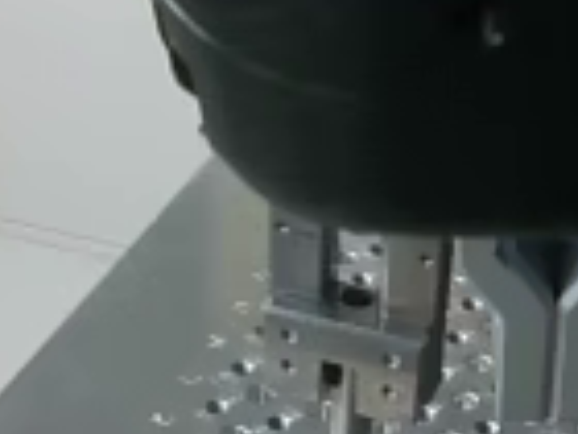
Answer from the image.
In camera coordinates, the surface at x=357, y=382 has a depth of 8.9 inches.
In this image, the depth of the surface at x=274, y=431 is roughly 14.8 inches.
Between the surface at x=443, y=411 and the surface at x=146, y=39, the lens is nearest to the surface at x=443, y=411.
Looking through the camera, the surface at x=134, y=233 is about 63.6 inches away.
Measured from the camera, the surface at x=134, y=345 is 16.1 inches away.
